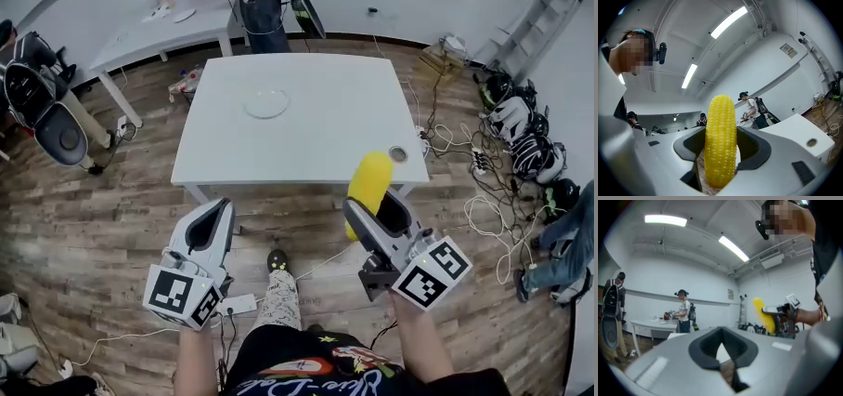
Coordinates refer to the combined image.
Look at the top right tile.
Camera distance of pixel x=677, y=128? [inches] 203.9 inches
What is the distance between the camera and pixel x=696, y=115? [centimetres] 441.9 centimetres
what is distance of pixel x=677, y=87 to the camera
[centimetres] 274.7 centimetres
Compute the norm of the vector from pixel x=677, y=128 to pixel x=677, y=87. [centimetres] 534.2 centimetres
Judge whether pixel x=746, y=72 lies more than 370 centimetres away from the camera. nope
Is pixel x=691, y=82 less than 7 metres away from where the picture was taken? yep
